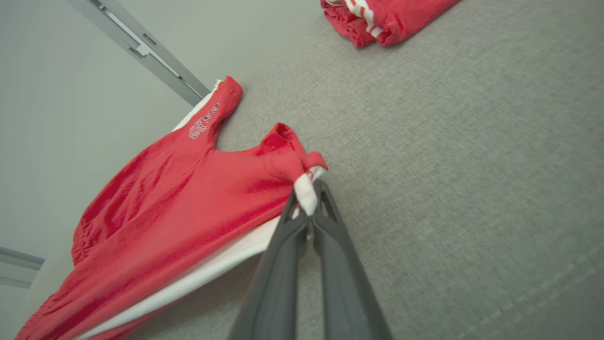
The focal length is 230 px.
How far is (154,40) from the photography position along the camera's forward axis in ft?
1.99

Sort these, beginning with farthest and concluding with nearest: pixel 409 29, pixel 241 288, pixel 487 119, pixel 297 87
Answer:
1. pixel 297 87
2. pixel 409 29
3. pixel 241 288
4. pixel 487 119

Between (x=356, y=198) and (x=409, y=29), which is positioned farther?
(x=409, y=29)

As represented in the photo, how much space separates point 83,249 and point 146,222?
11.9 cm

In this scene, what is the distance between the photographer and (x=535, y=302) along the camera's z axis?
0.314 feet

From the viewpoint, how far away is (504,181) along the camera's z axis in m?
0.12

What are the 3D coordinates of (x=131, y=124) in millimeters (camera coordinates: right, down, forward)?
(-531, -139, 723)

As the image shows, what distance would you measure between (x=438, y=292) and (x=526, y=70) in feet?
0.48

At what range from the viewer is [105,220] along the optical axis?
11.20 inches

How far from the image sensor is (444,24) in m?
0.19

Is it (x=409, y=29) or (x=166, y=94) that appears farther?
(x=166, y=94)

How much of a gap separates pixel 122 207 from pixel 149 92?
526 millimetres

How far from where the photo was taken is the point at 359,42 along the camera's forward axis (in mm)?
224

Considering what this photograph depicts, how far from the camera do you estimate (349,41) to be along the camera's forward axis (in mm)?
249

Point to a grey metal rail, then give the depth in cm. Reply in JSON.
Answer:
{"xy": [141, 47], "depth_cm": 61.1}

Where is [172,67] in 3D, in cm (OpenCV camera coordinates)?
(-36.6, -29.1, 66.0)

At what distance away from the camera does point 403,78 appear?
0.18 meters

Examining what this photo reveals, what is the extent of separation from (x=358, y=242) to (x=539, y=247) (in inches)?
3.37
